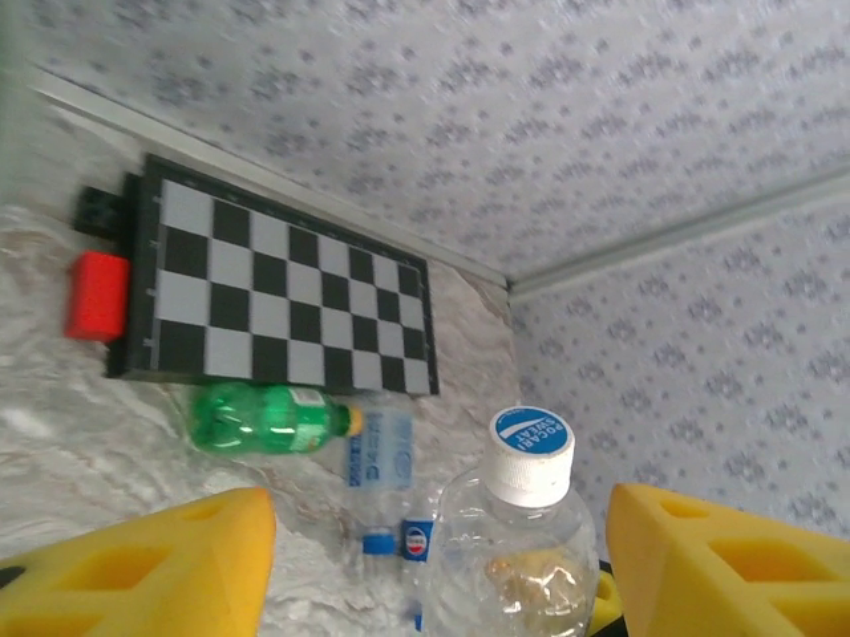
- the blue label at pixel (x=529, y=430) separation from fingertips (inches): 3.3
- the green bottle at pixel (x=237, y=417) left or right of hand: left
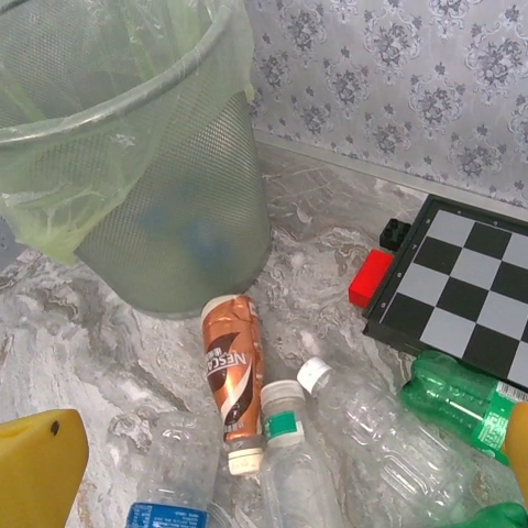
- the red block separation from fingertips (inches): 14.7
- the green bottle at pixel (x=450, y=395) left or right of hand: right
